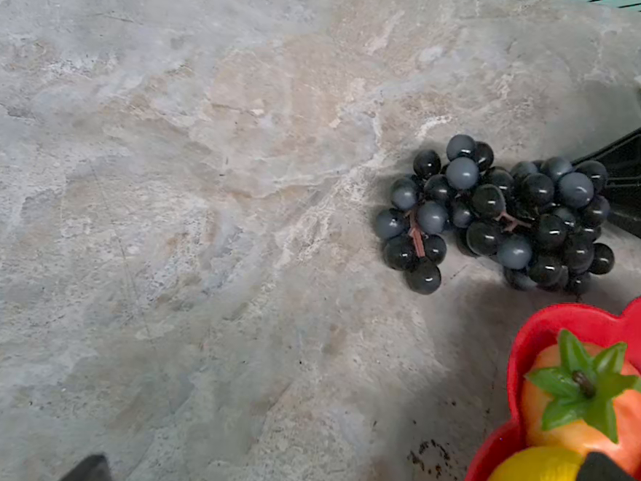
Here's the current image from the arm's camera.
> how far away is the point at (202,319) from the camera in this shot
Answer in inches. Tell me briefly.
In this image, the depth of the point at (202,319) is roughly 10.2 in.
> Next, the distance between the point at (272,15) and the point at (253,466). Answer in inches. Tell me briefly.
The 3D distance between the point at (272,15) and the point at (253,466) comes to 12.2 in.
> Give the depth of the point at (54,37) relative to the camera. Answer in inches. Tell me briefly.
The point at (54,37) lies at roughly 13.0 in from the camera.
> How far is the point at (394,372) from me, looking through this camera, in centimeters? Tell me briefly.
The point at (394,372) appears at a camera distance of 26.4 cm.
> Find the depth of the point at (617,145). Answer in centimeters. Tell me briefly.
Looking through the camera, the point at (617,145) is about 30.9 cm away.
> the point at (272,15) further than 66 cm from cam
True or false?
False.
